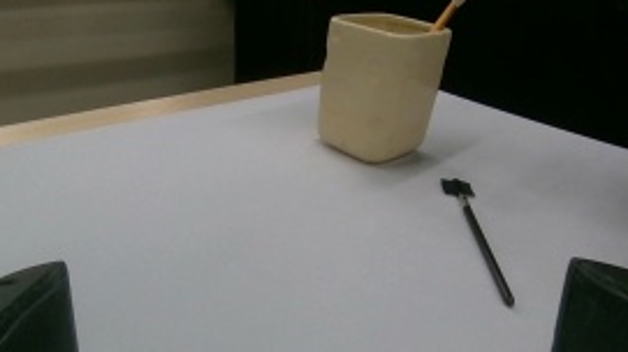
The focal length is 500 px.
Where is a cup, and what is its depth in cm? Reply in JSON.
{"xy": [385, 49], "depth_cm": 38.6}
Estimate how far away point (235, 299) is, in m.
0.28
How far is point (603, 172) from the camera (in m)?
0.47
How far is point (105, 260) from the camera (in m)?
0.30
